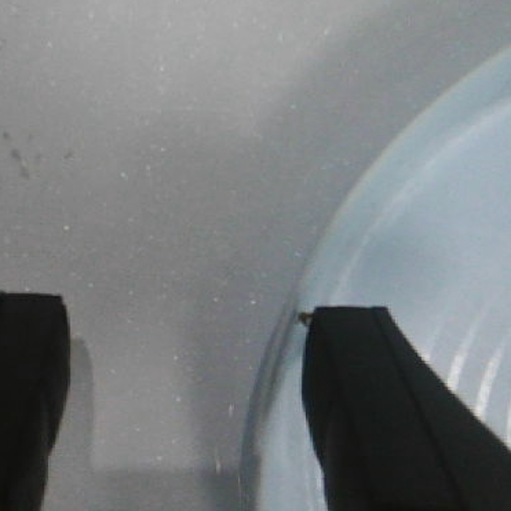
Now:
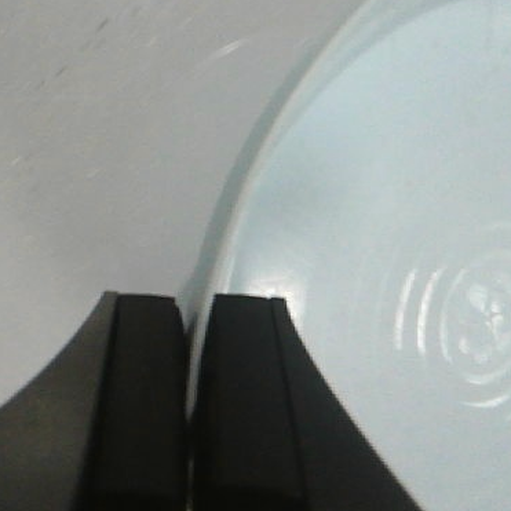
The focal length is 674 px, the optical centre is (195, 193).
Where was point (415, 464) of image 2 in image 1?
out of view
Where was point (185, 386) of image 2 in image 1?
on the gripper
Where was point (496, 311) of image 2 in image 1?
out of view
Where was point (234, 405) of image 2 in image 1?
on the gripper
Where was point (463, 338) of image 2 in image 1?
out of view
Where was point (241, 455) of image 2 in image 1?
on the gripper
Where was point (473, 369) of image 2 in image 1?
out of view
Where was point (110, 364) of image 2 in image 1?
on the gripper
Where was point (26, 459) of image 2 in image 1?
on the gripper
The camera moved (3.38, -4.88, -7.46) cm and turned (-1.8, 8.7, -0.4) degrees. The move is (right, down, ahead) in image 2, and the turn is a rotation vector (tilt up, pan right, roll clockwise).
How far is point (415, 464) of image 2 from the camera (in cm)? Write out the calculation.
Same point in image 1: out of view, so can't triangulate
Depth by eye ≈ 16.5 cm
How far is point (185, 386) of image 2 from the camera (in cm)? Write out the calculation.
Same point in image 1: it moves with the camera, so can't triangulate
Depth by eye ≈ 9.3 cm
